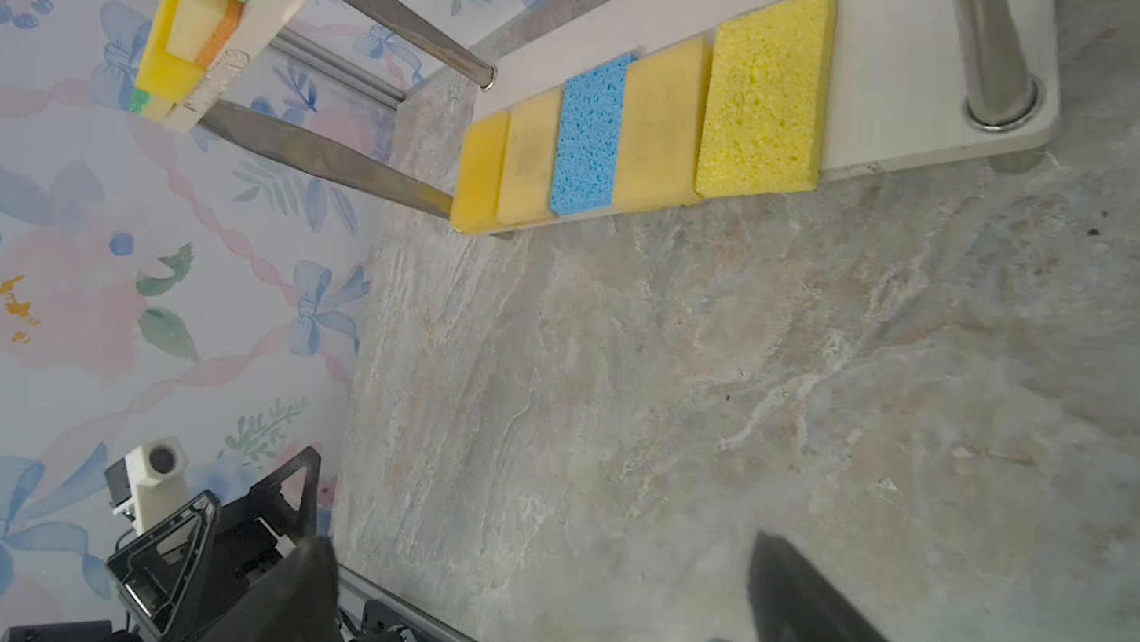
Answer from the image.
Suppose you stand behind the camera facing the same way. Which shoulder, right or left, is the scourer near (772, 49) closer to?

Right

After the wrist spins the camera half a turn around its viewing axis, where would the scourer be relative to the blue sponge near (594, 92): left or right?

Left

